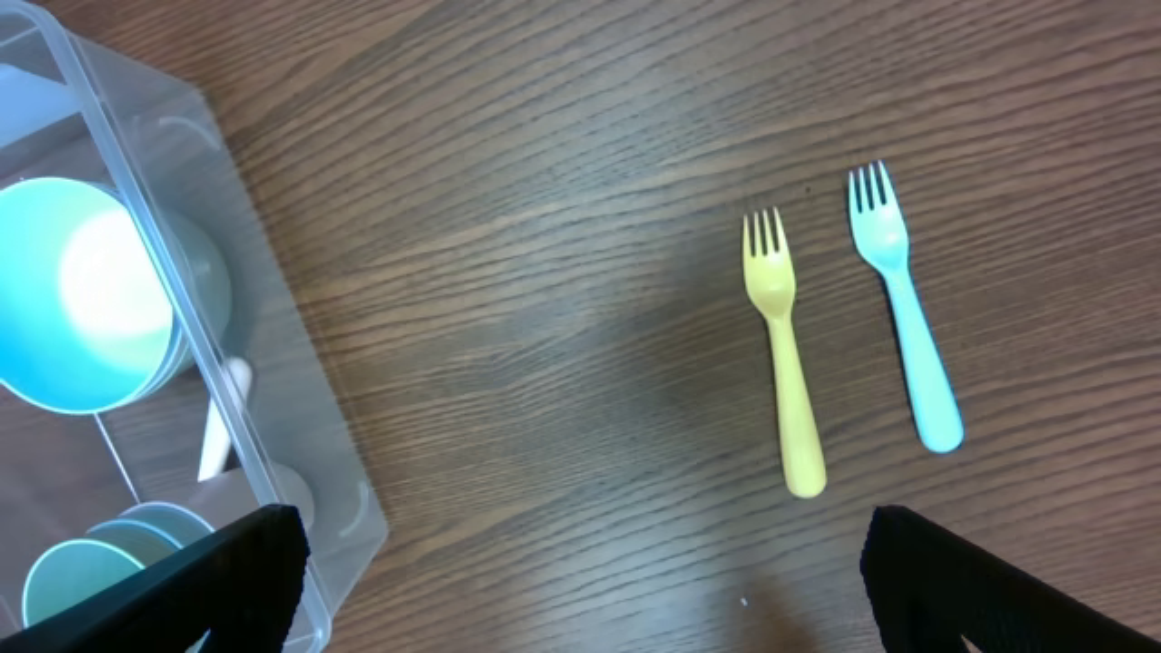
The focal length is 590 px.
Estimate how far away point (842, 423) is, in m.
0.324
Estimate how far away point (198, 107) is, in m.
0.330
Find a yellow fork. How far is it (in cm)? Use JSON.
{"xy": [768, 265], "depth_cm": 30.9}
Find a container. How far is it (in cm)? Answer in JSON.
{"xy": [106, 124], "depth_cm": 24.4}
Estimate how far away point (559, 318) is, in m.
0.335
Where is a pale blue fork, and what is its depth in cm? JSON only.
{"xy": [877, 216], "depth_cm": 29.8}
